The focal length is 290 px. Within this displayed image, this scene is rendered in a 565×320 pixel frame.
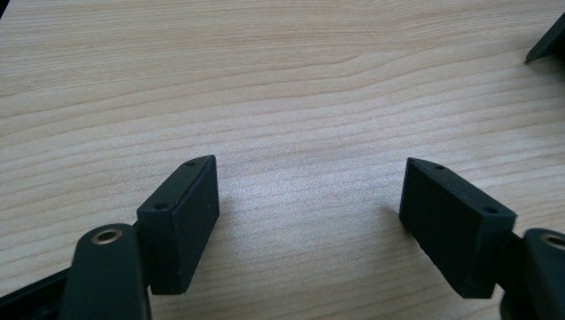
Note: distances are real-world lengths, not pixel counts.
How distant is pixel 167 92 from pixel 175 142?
0.029m

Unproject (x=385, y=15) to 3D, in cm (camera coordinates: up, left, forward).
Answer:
(8.5, -6.0, 16.8)

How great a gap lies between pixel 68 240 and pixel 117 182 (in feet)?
0.087

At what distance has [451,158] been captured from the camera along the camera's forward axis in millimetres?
124

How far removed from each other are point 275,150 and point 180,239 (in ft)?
0.216

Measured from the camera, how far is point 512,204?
11.4 cm

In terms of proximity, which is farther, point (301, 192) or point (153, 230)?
point (301, 192)

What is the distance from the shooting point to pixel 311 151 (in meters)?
0.125

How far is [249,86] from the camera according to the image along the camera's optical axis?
141mm

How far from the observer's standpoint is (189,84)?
0.463 feet

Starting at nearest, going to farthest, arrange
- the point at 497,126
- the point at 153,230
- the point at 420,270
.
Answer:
the point at 153,230 → the point at 420,270 → the point at 497,126

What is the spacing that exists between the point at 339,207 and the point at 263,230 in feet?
0.100

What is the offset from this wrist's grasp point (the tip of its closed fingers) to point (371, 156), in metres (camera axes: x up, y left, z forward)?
(0.009, -0.028, 0.010)

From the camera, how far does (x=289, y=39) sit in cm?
15.7

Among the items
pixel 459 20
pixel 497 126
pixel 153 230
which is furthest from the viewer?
pixel 459 20

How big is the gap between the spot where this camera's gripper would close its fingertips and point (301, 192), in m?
0.006

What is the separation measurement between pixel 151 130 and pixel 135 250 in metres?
0.082

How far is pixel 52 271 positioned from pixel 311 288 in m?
0.090

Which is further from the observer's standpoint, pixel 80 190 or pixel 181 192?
pixel 80 190

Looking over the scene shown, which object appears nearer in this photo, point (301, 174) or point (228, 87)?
point (301, 174)

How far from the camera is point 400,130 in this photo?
5.14 inches

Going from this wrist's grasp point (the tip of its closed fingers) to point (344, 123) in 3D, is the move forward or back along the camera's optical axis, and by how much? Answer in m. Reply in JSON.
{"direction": "forward", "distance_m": 0.018}

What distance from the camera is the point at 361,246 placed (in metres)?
0.106

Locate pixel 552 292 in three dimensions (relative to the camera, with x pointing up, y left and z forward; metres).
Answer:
(-0.022, -0.045, 0.048)

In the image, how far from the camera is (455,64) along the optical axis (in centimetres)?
15.0

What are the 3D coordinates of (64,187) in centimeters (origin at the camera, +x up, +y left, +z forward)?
(-1.1, 8.8, 11.5)

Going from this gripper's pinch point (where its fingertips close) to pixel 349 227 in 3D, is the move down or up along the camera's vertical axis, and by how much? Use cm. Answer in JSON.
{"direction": "down", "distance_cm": 1.8}
